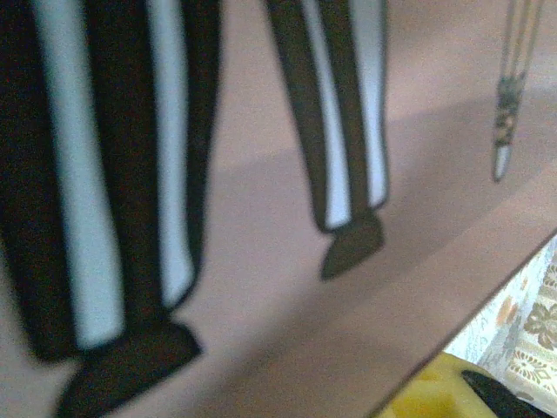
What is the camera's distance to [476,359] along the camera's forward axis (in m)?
0.363

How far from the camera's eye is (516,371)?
1.681 feet

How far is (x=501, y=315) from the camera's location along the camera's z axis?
382 mm

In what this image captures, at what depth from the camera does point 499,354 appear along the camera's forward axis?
42.3cm
